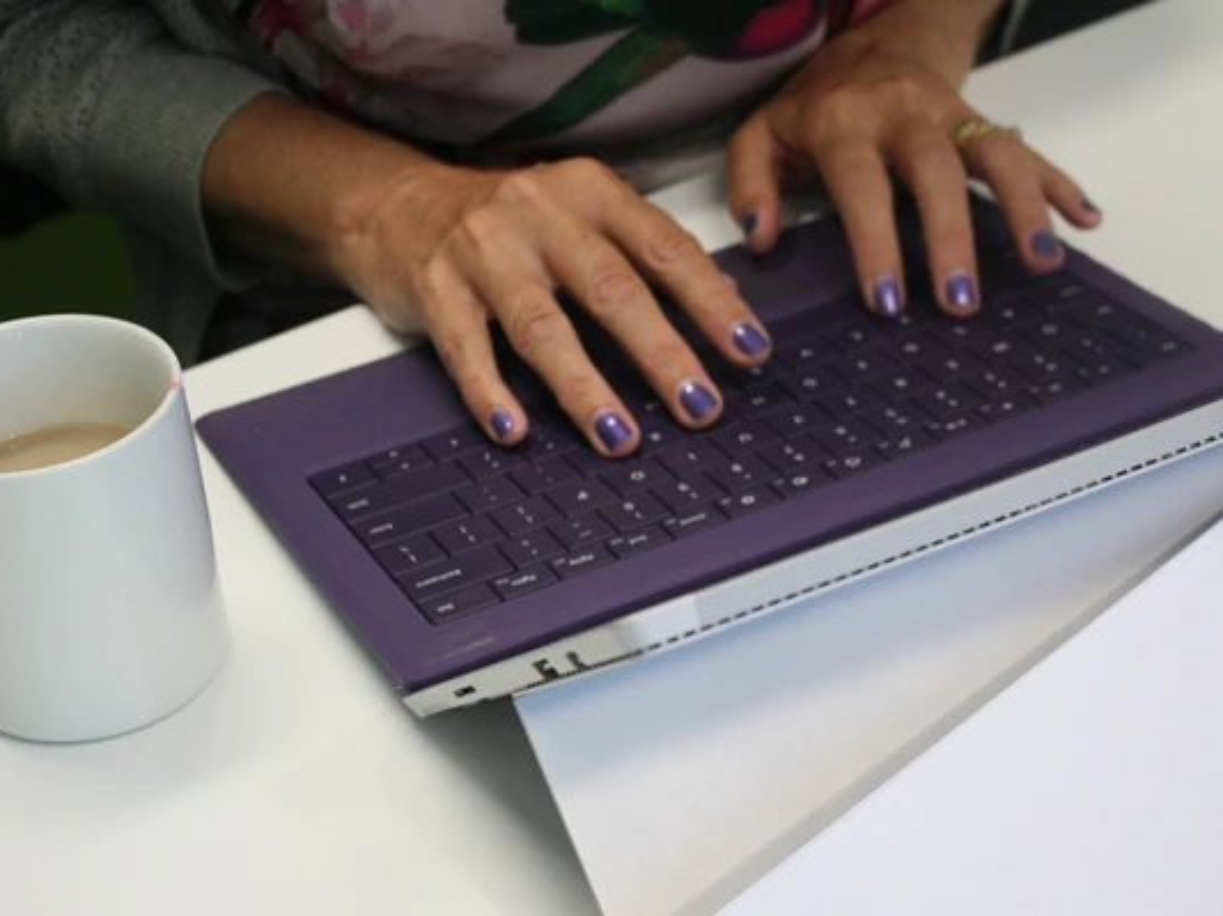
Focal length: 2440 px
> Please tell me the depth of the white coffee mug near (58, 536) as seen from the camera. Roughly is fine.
The range from the camera to the white coffee mug near (58, 536) is 55 cm.
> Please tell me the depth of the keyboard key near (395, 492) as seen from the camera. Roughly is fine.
The range from the camera to the keyboard key near (395, 492) is 65 cm.
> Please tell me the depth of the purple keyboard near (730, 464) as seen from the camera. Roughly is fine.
The range from the camera to the purple keyboard near (730, 464) is 65 cm.
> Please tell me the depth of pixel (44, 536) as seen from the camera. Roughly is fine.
The range from the camera to pixel (44, 536) is 55 cm.
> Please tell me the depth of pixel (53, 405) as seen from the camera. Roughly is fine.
The range from the camera to pixel (53, 405) is 61 cm.
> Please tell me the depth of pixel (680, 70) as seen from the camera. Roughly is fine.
The range from the camera to pixel (680, 70) is 84 cm.
